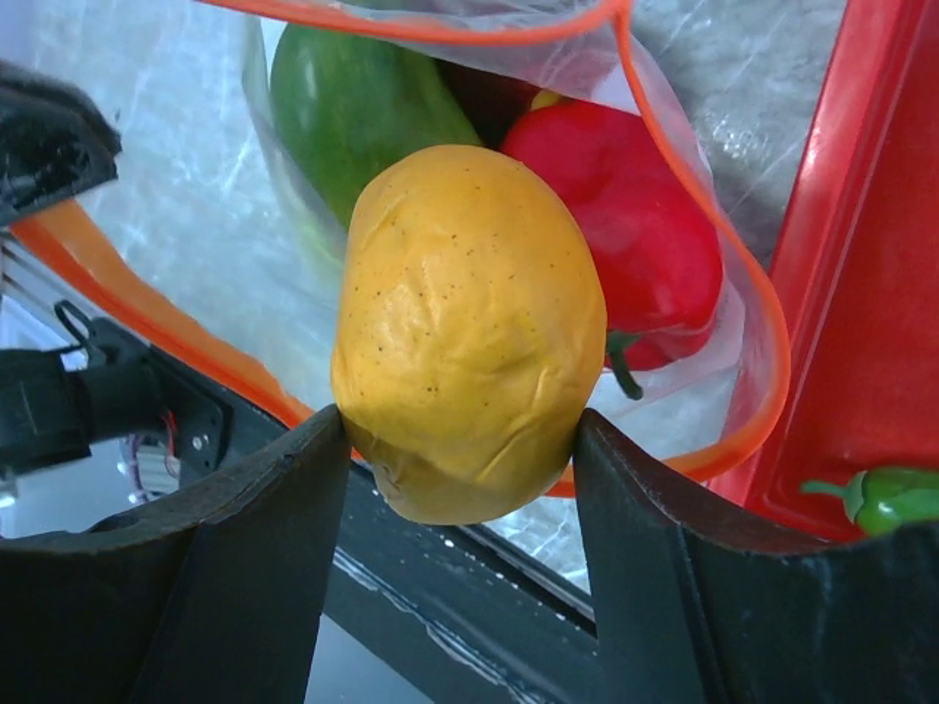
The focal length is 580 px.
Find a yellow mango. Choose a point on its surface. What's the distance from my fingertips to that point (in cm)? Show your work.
Where the fingertips would meet: pixel (460, 420), depth ≈ 14.9 cm
Yellow mango: pixel (467, 352), depth ≈ 11.1 cm
Forward = object depth - fingertip depth = 11.1 - 14.9 = -3.8 cm
Right of the fingertips ≈ 0.3 cm
Down from the fingertips ≈ -1.8 cm
Straight-line distance = sqrt(forward^2 + right^2 + down^2) = sqrt((-3.8)^2 + 0.3^2 + (-1.8)^2) = 4.2 cm
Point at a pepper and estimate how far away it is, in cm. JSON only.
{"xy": [888, 497], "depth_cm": 21.3}
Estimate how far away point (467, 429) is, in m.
0.117
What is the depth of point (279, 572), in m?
0.090
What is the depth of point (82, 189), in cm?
10.5
